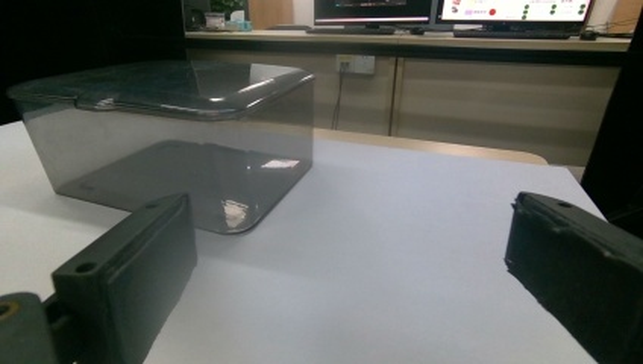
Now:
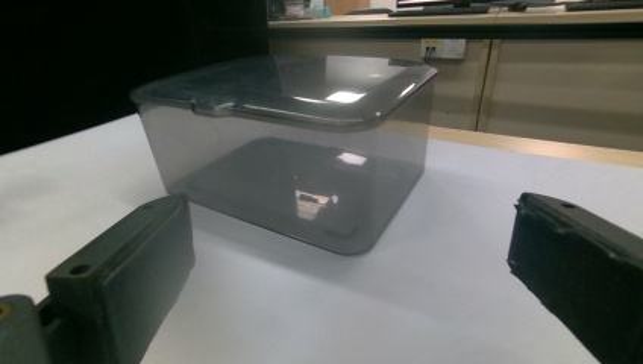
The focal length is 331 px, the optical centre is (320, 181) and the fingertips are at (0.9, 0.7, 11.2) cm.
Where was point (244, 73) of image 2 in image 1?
[134, 73]
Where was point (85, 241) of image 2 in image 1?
out of view
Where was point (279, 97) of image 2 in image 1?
[160, 93]
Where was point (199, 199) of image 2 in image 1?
[93, 197]
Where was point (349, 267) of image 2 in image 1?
[232, 244]
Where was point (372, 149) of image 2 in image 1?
[245, 137]
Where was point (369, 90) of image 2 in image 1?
[245, 87]
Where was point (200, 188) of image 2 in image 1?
[95, 188]
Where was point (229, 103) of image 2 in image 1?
[112, 98]
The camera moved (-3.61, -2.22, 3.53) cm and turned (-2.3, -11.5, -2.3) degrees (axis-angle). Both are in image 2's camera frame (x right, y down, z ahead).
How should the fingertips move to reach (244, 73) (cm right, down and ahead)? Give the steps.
In image 1: (134, 73)
Lens distortion: small, but the shift is too small to rely on once the turn is undone
Depth by eye ≈ 29.5 cm
Right of the camera = (x - centre x) × depth / focal length = (244 - 320) × 29.5 / 331 = -6.8 cm
Down from the camera = (y - centre y) × depth / focal length = (73 - 181) × 29.5 / 331 = -9.6 cm
Offset = (right, down, depth) - fingertips = (-6.8, -9.6, 29.5) - (0.9, 0.7, 11.2) = (-7.7, -10.3, 18.3) cm
Between the fingers? no
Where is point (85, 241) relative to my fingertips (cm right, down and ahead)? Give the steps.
In image 1: out of view, so can't triangulate
Depth by eye ≈ 26.9 cm
Right of the camera ≈ -19.3 cm
Down from the camera ≈ 5.0 cm
Offset = (right, down, depth) - fingertips = (-19.3, 5.0, 26.9) - (0.9, 0.7, 11.2) = (-20.2, 4.3, 15.7) cm
Between the fingers? no
